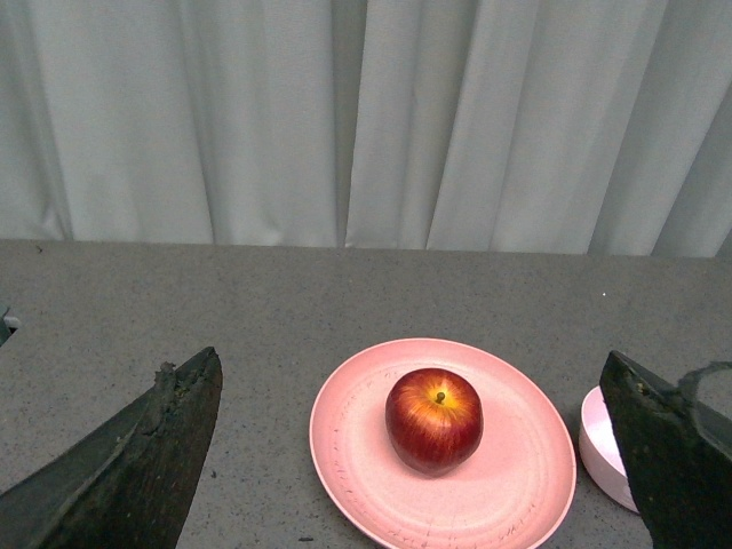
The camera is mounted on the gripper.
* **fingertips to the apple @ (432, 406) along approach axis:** 182 mm.
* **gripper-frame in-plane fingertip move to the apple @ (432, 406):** Right 43 mm, down 198 mm.
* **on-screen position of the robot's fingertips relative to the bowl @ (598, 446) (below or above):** Above.
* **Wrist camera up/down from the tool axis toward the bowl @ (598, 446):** Down.
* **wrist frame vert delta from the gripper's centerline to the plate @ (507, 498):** Down 269 mm.
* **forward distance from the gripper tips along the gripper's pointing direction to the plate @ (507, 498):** 151 mm.
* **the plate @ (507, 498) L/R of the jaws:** Right.
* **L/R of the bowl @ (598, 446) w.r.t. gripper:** Right.
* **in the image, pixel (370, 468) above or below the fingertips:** Below.
